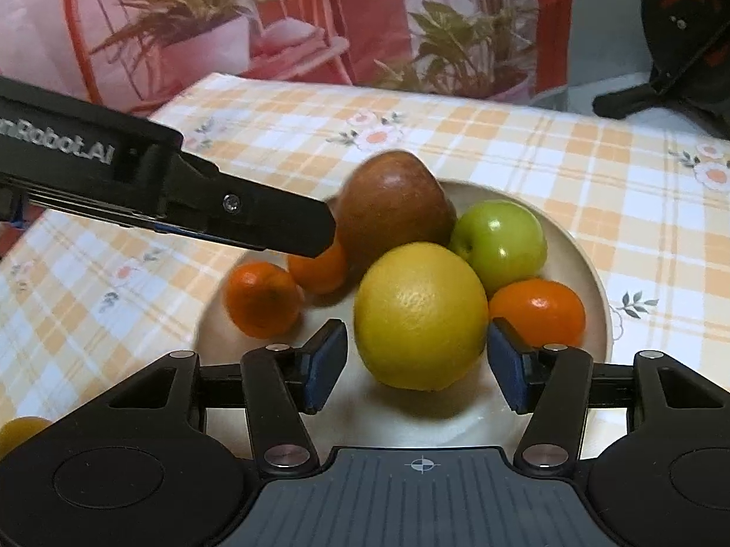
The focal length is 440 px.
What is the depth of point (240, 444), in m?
0.158
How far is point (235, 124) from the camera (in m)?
0.420
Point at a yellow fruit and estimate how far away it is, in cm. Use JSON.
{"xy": [419, 313], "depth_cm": 15.4}
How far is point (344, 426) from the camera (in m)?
0.178
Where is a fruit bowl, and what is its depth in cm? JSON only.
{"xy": [367, 414], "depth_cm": 18.1}
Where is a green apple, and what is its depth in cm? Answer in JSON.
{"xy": [501, 239], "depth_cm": 19.1}
